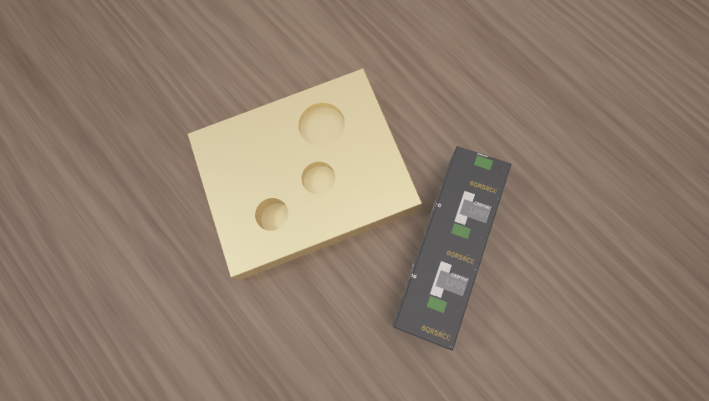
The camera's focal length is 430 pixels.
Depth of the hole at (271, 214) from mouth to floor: 0.7 in
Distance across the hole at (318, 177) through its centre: 1.1 in
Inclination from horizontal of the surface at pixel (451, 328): 0 deg
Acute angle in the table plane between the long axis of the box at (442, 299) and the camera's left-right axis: 69 deg
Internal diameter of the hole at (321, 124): 1.5 in
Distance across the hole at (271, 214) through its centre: 1.0 in
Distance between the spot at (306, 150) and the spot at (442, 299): 6.0 in
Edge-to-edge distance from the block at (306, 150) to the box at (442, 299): 0.4 in
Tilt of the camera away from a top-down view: 14 deg
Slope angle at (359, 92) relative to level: 0 deg
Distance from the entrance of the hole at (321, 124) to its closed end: 0.3 in
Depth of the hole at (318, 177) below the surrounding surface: 0.4 in
